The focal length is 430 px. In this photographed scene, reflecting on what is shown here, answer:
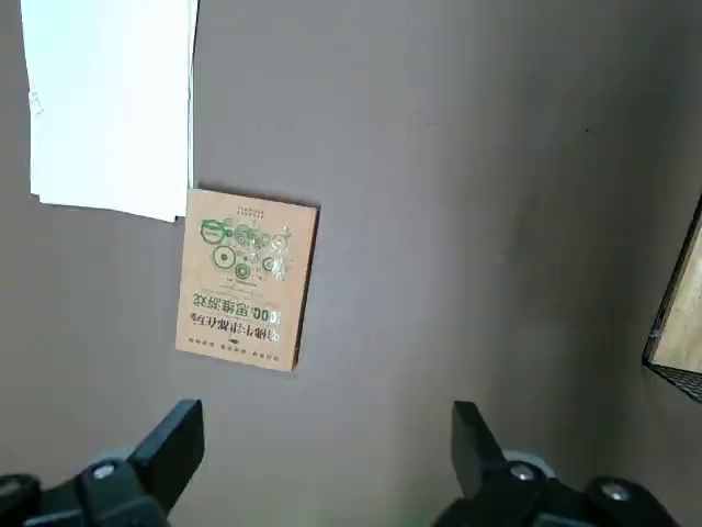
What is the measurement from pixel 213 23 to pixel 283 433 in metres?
0.565

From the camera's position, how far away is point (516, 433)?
1.980 ft

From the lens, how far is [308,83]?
53.0 cm

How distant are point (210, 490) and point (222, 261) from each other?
14.69 inches

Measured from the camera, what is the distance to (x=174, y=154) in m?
0.561

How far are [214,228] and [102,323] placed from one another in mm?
233

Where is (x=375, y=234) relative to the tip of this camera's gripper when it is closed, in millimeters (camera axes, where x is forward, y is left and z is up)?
(406, -38, 97)

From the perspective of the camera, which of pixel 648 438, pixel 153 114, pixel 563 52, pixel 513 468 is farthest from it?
pixel 648 438

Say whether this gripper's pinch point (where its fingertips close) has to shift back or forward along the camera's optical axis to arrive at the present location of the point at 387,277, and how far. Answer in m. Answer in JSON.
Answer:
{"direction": "forward", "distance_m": 0.416}

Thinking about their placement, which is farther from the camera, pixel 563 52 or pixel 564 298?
pixel 564 298

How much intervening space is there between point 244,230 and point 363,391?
28.1 centimetres

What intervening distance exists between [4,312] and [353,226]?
540 mm

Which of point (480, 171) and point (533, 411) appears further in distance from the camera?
point (533, 411)

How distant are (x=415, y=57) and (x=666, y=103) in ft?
0.995

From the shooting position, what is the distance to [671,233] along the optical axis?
20.93 inches

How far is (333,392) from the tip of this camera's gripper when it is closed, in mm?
475

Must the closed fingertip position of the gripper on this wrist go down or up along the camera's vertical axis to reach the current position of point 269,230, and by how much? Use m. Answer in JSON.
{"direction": "up", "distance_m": 0.103}

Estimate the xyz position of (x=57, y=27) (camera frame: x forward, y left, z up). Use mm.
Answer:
(541, 378, 309)

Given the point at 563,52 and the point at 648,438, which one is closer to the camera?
the point at 563,52

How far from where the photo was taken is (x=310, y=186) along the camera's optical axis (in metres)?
0.555

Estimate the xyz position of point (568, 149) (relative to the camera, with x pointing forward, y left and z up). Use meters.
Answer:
(0.521, -0.266, 0.148)

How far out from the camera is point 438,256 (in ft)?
1.841

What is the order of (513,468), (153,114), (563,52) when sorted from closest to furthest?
(513,468), (563,52), (153,114)

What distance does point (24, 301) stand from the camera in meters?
0.625

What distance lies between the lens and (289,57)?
0.525 metres

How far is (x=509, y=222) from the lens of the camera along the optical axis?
54.5cm

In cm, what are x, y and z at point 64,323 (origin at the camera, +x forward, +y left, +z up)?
(62.7, 42.9, -8.0)
